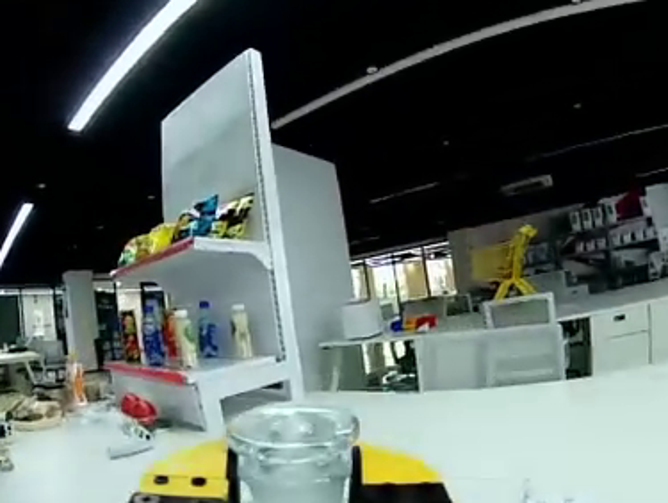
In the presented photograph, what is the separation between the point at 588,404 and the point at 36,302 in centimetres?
859.0

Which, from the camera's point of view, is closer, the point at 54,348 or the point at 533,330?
the point at 533,330

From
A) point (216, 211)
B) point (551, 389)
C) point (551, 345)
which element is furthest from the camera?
point (216, 211)

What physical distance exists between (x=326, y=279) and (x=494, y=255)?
1.630 m

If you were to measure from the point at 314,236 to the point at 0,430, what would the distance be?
3.167 meters

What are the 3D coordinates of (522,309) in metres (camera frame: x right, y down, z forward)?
(1.124, 0.331, 2.011)

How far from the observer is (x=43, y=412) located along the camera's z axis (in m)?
0.866

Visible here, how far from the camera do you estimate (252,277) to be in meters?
1.251

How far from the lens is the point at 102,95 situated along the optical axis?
201.6 centimetres

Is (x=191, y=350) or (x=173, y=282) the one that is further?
(x=173, y=282)

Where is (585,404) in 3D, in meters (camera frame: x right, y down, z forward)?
(0.568, 0.328, 0.649)

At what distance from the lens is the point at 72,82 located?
2.064 meters

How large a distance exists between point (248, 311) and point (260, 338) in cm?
10.4

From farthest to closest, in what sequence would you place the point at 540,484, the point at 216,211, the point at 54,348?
the point at 54,348 > the point at 216,211 > the point at 540,484

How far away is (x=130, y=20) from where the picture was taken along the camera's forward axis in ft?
5.627

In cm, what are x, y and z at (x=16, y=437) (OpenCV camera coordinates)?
(-93.5, 56.2, 71.8)

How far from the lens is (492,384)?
1.030 metres

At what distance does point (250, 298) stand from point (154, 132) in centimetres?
257.6

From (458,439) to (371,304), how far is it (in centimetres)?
221.9

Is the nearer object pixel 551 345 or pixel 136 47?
pixel 551 345

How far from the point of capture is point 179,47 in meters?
2.190

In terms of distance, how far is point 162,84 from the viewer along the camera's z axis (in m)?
2.504

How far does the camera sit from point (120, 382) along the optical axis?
1210 millimetres
